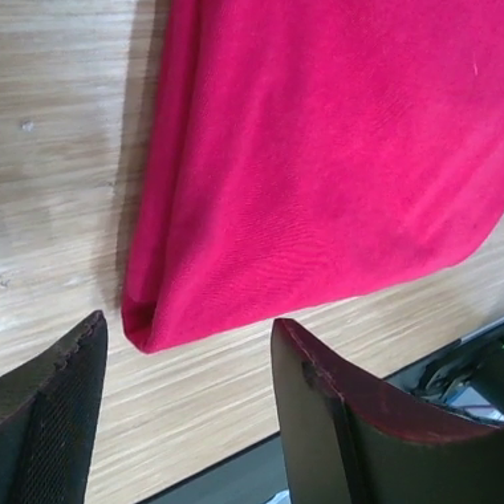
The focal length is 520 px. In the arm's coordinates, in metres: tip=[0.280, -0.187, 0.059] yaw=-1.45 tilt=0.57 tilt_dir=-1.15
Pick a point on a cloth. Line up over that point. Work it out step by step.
Cloth: pixel (366, 89)
Spot straight below the gripper: (131, 246)
Gap right in the picture ≈ 0.083 m
Gap up in the picture ≈ 0.042 m
Picture right, in the arm's axes = (cos(yaw), sin(yaw)) = (cos(-1.45), sin(-1.45)) = (0.121, -0.993)
Picture up, in the arm's axes = (-sin(yaw), cos(yaw)) = (0.993, 0.121)
Move = gap right × picture right + gap up × picture up = 0.083 × (0.121, -0.993) + 0.042 × (0.993, 0.121) = (0.052, -0.077) m
New position = tip + move = (0.280, -0.187) + (0.052, -0.077) = (0.332, -0.264) m
Length of the move = √(0.052² + (-0.077)²) = 0.093 m
Lined up before moving (within 0.02 m)? 0.093 ≥ 0.02, so no
